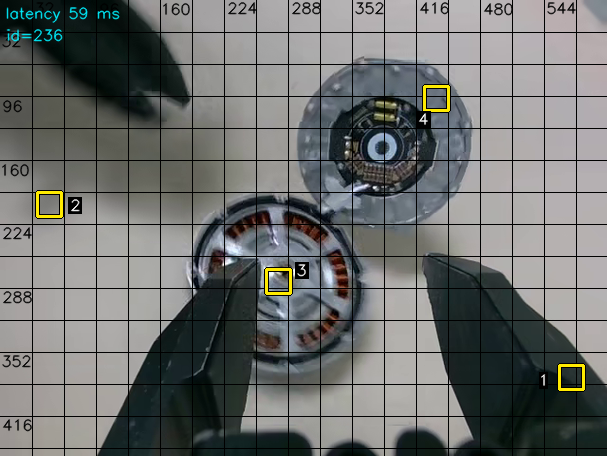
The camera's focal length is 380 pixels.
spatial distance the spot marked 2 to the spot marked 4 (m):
0.216
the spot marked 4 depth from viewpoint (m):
0.181
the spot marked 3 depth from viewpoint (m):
0.195
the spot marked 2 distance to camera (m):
0.211
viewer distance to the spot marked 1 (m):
0.059
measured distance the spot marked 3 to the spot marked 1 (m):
0.146
